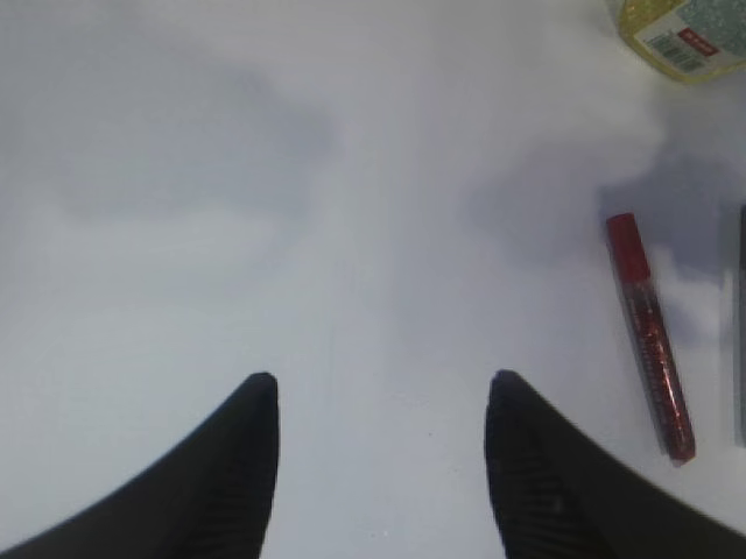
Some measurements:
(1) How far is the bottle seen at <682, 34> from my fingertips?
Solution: It's 232 mm.
